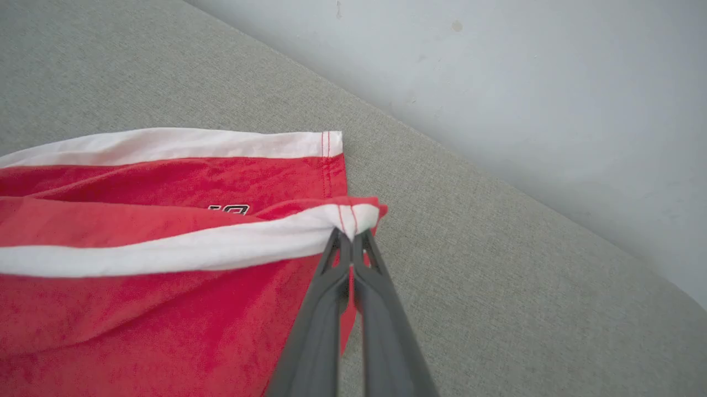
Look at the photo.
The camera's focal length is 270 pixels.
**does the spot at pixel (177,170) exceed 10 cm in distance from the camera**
Yes.

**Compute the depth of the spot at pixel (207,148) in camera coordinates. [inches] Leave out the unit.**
9.1

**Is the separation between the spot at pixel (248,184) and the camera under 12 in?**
Yes.

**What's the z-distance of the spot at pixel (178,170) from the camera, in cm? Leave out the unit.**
22.1

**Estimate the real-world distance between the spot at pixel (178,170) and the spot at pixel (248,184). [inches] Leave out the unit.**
2.3

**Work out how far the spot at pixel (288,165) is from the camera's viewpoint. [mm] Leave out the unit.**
233

